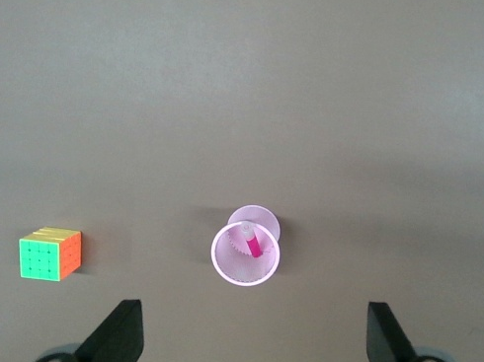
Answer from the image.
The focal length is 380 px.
<question>Sideways, where's the pink marker compared to the fingertips?</question>
<answer>Left 3.0 centimetres.</answer>
<question>What's the forward offset of the pink marker from the fingertips along the tool axis?</question>
<answer>About 31.5 centimetres.</answer>
